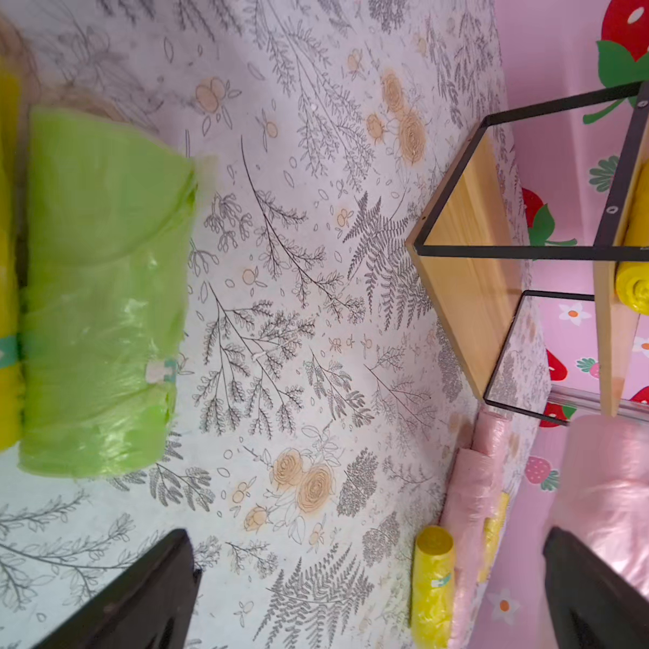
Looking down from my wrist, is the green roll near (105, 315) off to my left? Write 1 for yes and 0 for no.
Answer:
1
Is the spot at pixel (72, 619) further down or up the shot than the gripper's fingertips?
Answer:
down
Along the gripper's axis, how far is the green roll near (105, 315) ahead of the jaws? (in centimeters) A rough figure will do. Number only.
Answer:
7
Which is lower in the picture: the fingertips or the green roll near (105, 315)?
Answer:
the fingertips
